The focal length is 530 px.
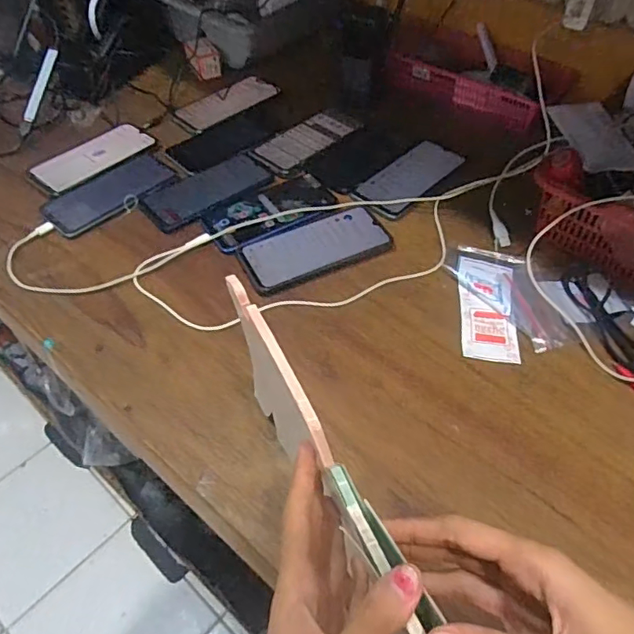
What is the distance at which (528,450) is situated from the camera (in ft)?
1.54

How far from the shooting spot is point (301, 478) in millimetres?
298

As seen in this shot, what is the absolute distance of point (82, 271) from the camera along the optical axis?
0.60m

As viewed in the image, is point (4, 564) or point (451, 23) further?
point (4, 564)

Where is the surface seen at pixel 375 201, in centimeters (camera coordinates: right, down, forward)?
(7.3, -14.5, 66.8)

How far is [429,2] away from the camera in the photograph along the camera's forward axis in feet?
2.50

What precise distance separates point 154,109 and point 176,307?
0.40 m

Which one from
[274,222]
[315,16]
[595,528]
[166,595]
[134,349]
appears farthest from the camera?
[166,595]

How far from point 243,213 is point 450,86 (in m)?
0.37

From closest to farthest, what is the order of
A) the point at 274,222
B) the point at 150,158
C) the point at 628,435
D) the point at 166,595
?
the point at 628,435 → the point at 274,222 → the point at 150,158 → the point at 166,595

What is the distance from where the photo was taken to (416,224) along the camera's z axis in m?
0.64

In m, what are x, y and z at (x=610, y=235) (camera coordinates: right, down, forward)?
(0.315, -0.087, 0.572)

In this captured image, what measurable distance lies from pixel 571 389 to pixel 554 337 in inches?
2.16

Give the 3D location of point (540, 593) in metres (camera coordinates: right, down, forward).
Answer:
(0.097, 0.120, 0.230)

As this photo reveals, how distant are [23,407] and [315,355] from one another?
1180 millimetres

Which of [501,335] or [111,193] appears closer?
[501,335]

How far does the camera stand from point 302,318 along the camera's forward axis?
1.813ft

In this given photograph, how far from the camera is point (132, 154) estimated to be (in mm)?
739

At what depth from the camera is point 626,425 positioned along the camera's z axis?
1.580 ft

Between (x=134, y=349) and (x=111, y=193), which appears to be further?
(x=111, y=193)

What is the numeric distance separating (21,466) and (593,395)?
4.266ft

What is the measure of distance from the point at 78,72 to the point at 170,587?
0.98m

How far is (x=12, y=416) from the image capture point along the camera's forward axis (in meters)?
1.39
